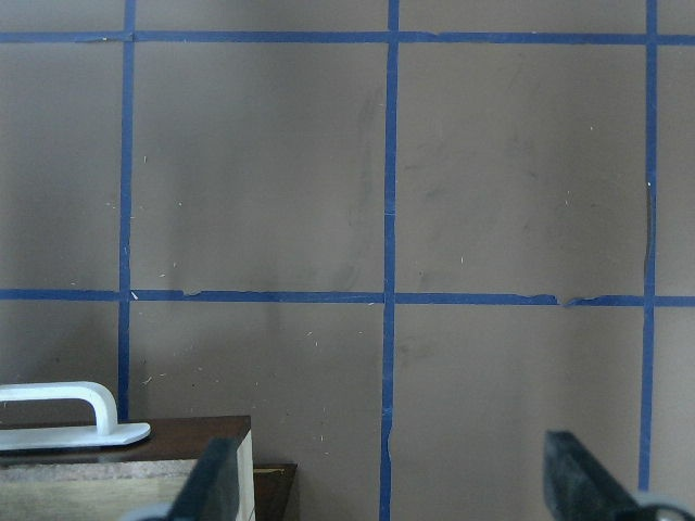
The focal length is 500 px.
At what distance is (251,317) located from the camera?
0.463m

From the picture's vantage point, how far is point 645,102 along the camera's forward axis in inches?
18.00

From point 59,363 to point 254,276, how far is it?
19.9cm

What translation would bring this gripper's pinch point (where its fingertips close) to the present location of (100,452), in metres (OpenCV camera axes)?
(-0.184, 0.074, 0.188)

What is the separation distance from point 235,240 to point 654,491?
0.450 metres

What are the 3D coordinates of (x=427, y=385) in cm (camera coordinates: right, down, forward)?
(7.2, 11.3, 46.3)

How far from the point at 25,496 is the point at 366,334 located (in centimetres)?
28.2

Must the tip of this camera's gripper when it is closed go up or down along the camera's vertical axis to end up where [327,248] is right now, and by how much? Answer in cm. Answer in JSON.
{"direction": "up", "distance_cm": 7.1}

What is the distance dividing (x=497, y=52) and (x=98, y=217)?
0.395 metres

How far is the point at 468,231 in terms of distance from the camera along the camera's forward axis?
18.13 inches

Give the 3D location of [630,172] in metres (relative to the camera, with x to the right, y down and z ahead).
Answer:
(0.257, -0.083, 0.458)

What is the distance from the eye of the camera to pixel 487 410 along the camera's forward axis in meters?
0.463

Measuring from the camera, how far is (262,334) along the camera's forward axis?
1.521 feet

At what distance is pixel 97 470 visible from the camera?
34.1 cm

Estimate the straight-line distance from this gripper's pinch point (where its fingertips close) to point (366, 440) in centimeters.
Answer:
32.1

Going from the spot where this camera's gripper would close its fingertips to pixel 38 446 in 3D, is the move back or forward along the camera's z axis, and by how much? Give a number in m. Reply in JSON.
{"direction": "forward", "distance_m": 0.181}

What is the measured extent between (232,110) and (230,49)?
0.182ft

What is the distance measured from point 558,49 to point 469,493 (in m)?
0.415

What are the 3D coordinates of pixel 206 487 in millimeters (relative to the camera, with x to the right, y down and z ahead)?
(-33, 53, 117)

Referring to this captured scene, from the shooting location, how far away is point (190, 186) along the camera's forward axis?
0.462 metres

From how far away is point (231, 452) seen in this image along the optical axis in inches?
5.44

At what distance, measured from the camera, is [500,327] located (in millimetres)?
462
